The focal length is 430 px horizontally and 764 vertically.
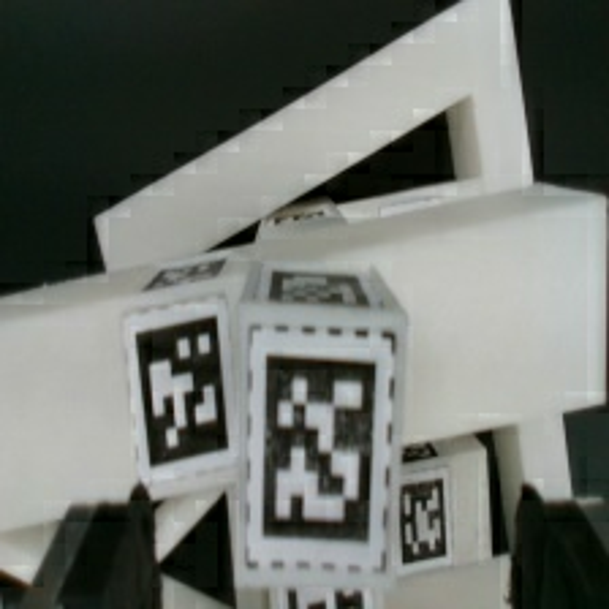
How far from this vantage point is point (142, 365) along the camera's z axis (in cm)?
10.7

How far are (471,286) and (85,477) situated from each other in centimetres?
10.2

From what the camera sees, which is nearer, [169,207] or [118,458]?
[118,458]

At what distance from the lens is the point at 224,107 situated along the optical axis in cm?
19.4

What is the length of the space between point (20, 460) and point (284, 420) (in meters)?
0.080

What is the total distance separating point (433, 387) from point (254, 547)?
52mm

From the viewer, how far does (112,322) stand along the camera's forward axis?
10.7 cm

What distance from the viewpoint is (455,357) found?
0.106 m

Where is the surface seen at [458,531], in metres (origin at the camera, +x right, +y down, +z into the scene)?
(0.063, 0.055, 0.181)

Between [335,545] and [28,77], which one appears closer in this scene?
[335,545]

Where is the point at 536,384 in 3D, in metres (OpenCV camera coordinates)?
(0.057, 0.012, 0.107)

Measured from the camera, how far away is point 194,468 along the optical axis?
110 mm

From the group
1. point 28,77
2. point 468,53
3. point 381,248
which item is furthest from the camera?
point 28,77

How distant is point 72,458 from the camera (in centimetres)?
11.2

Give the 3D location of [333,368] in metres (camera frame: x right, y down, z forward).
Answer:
(0.004, 0.007, 0.075)

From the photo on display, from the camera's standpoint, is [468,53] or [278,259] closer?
[278,259]

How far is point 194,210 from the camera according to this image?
169mm

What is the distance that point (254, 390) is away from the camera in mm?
75

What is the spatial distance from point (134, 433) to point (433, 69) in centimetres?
12.9

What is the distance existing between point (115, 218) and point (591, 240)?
0.157m

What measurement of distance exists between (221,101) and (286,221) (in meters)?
0.054

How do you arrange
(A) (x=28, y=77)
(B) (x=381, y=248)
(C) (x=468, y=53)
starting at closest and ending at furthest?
(B) (x=381, y=248), (C) (x=468, y=53), (A) (x=28, y=77)

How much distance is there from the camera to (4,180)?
7.58 inches
